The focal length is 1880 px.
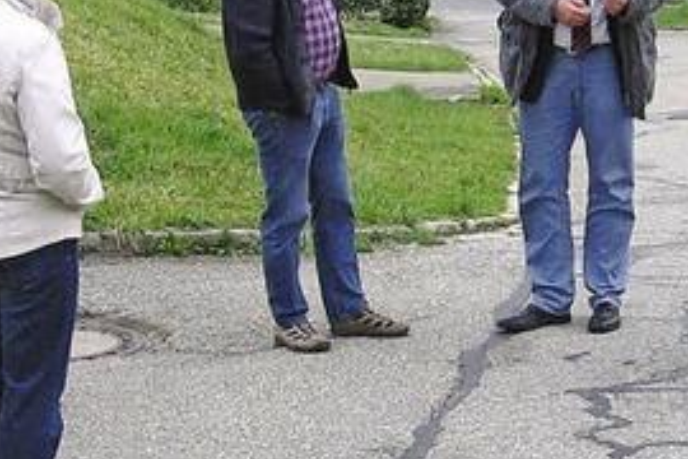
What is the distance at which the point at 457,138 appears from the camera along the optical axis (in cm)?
1362

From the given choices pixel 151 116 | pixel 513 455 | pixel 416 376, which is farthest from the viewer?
pixel 151 116

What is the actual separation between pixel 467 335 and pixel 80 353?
148 cm

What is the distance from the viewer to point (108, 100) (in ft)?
39.6

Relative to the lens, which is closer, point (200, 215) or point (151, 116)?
point (200, 215)

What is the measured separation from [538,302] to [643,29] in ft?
3.74

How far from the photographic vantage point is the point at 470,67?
2320 centimetres

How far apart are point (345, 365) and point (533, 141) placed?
1.13 meters

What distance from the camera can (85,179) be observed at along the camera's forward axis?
437 cm

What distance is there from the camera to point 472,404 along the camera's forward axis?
6.21 m

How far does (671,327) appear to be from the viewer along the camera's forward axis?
732cm

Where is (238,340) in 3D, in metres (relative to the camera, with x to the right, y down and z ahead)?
(-0.41, 0.43, 7.30)

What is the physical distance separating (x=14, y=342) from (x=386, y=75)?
17021 millimetres

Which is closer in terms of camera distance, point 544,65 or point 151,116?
point 544,65

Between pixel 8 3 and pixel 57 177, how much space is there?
0.42 m

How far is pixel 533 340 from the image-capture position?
7075 millimetres

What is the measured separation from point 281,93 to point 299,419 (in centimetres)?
122

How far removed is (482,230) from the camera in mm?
9625

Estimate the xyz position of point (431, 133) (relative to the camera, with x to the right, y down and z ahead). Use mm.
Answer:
(650, -706, 13852)

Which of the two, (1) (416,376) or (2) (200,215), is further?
(2) (200,215)

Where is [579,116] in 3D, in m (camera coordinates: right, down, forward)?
(0.89, -0.43, 7.07)

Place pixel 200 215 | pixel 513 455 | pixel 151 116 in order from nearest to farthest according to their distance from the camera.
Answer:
pixel 513 455
pixel 200 215
pixel 151 116

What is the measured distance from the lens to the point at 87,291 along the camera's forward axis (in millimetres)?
8322
